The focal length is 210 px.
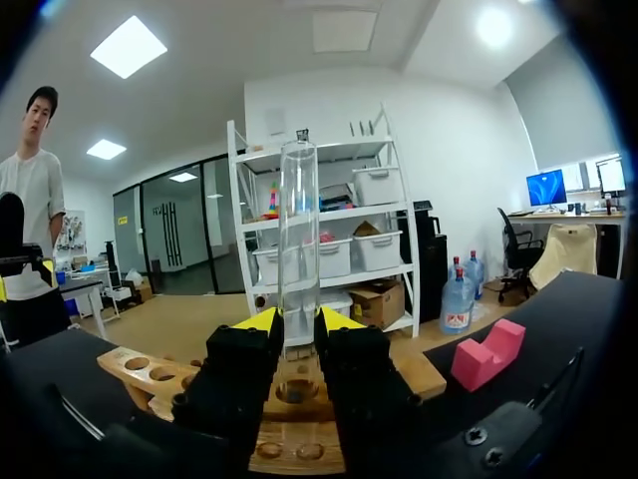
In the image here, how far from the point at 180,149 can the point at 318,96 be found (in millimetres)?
2718

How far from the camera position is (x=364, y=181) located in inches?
49.25

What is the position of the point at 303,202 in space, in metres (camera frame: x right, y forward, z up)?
(-0.001, 0.114, 0.017)

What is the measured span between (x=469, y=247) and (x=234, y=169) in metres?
2.24

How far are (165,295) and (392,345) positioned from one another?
3699 mm

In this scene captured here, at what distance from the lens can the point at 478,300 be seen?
140.2 cm

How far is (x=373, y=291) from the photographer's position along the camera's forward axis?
4.343 ft

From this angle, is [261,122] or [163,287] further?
[163,287]

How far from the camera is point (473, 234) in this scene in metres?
1.65

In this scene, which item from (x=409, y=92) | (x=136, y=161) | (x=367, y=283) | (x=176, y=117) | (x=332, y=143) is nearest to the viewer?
(x=332, y=143)

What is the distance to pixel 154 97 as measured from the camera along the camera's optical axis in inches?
61.54

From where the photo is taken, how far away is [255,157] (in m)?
1.34

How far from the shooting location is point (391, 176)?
4.021ft

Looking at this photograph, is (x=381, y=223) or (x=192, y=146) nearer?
(x=381, y=223)

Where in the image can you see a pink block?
[488,353]

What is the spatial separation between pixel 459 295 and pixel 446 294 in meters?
0.12

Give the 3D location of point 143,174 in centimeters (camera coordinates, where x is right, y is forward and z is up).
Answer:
(-326.0, 318.3, 117.5)

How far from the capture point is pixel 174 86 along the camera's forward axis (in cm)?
152.9

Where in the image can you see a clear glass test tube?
(297, 240)

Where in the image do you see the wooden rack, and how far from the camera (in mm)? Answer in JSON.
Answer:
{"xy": [151, 374], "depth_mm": 88}
